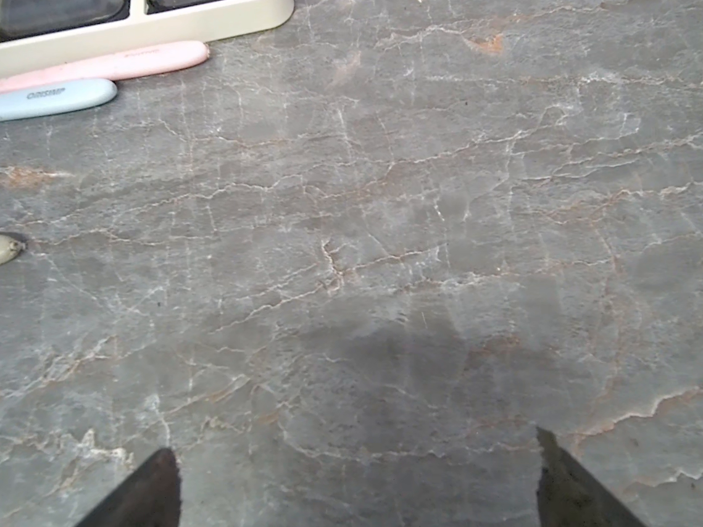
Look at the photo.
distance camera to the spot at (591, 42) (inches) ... 8.5
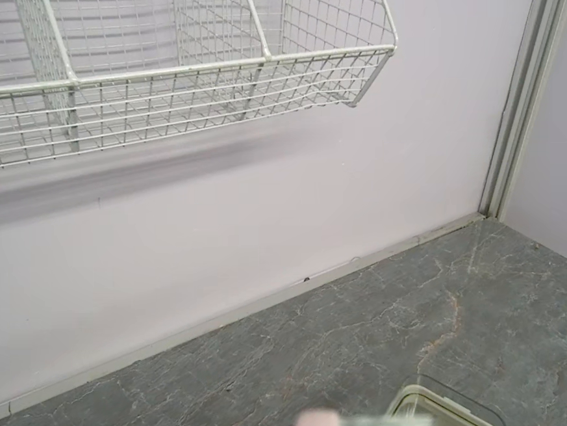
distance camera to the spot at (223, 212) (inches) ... 20.1
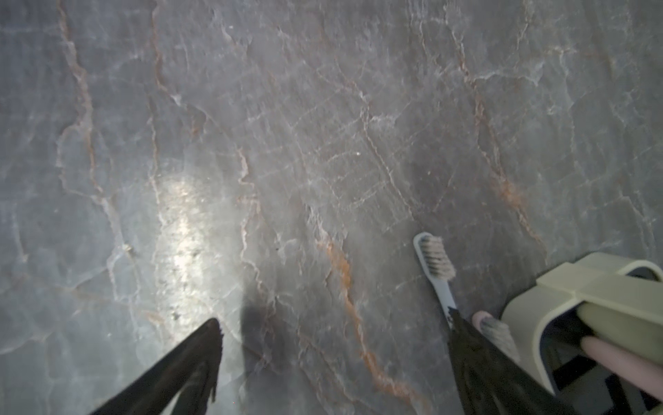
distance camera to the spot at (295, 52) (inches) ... 4.6
